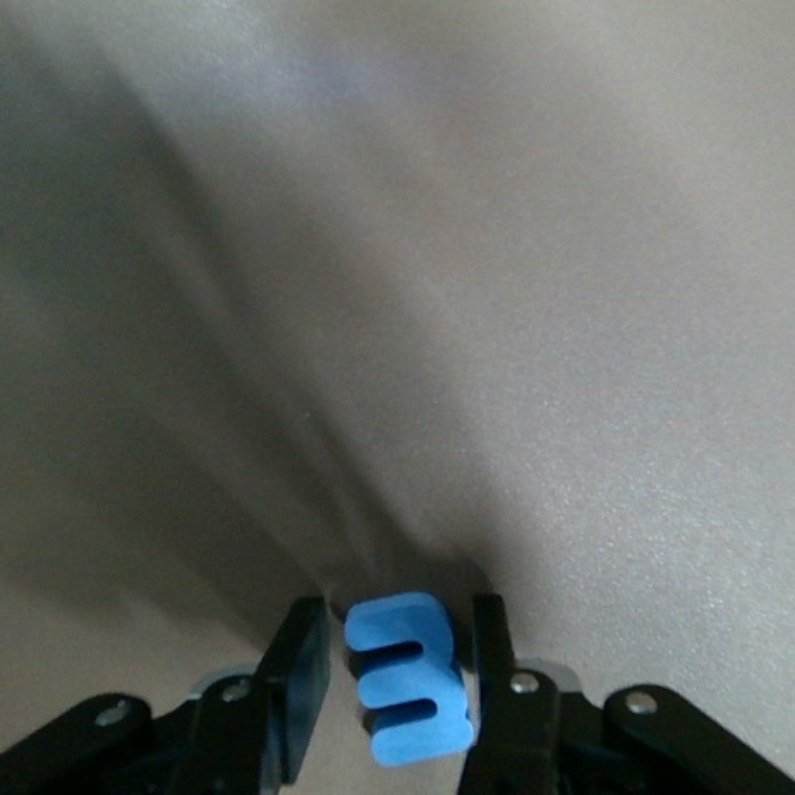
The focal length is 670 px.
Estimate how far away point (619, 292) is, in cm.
15.6
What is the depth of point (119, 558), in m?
0.156
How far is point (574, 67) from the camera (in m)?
0.154
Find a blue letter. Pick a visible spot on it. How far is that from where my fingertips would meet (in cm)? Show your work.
Where the fingertips would meet: at (399, 627), depth ≈ 16.4 cm
Blue letter: at (402, 679), depth ≈ 15.1 cm
Ahead = object depth - fingertip depth = 15.1 - 16.4 = -1.3 cm
Right of the fingertips ≈ 0.1 cm
Down from the fingertips ≈ 0.7 cm
Total distance = √(ahead² + right² + down²) = √((-1.3)² + 0.1² + 0.7²) = 1.5 cm
